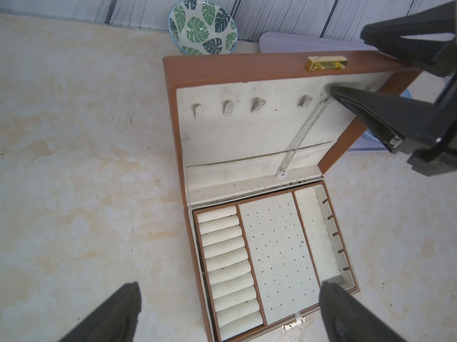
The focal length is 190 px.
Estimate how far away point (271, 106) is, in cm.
16.9
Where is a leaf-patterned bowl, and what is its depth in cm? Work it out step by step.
Location: (203, 27)
Endpoints: (168, 27), (236, 25)
Span in pixels = √((236 − 168)² + (27 − 25)²) = 68 px
Physical span ≈ 12.5 cm
Depth = focal length × physical span / span in pixels = 190 × 12.5 / 68 = 34.9 cm
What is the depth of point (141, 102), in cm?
34.0
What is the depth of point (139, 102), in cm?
34.0
